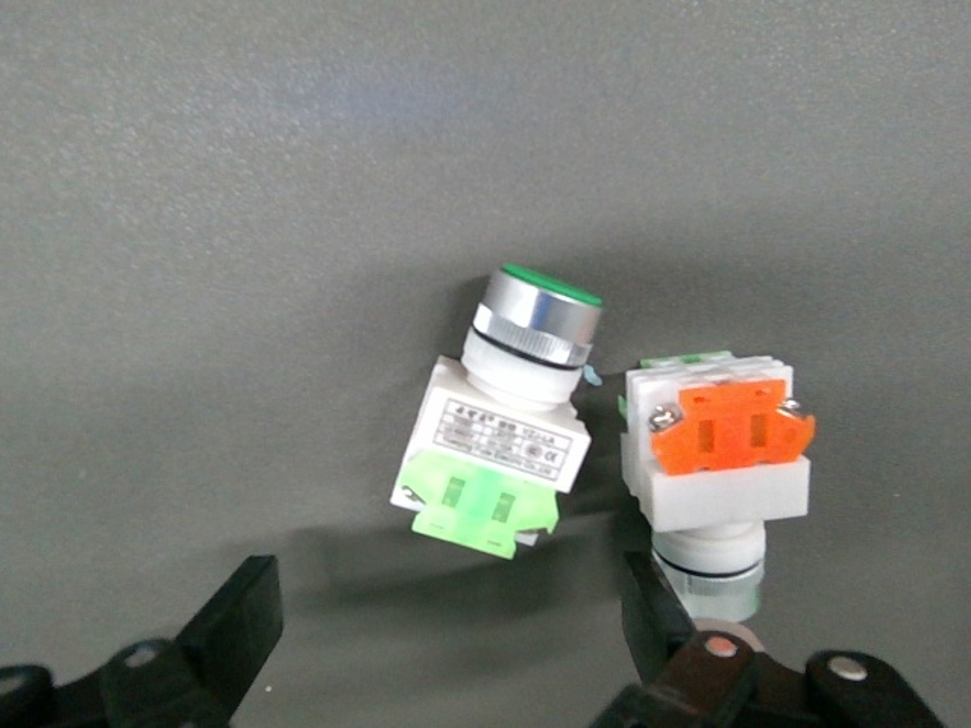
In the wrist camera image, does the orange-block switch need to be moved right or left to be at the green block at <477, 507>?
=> Left
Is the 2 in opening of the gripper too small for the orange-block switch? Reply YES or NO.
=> NO
